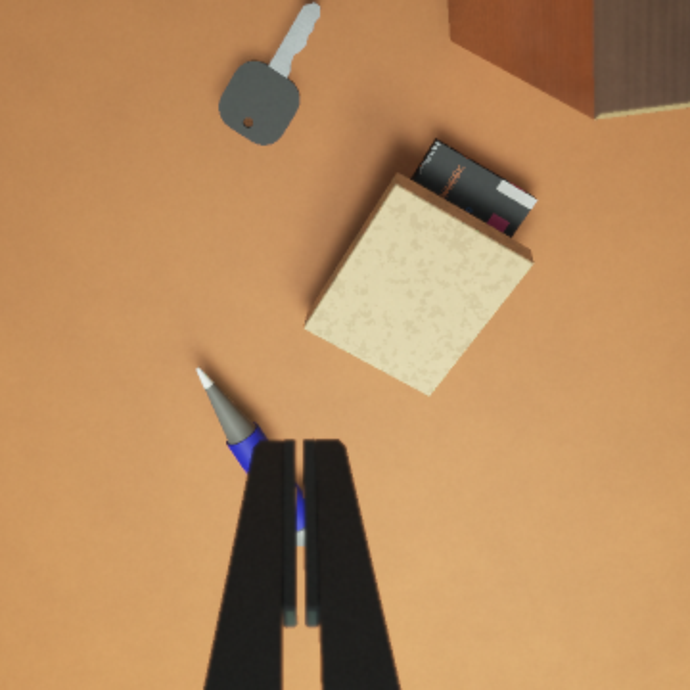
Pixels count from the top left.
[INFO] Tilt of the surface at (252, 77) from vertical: 90 deg
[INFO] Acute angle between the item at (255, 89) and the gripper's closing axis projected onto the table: 57 deg
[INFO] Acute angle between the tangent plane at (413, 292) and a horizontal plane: 9 deg
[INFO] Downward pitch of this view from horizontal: 67 deg
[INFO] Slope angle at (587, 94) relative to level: 88 deg
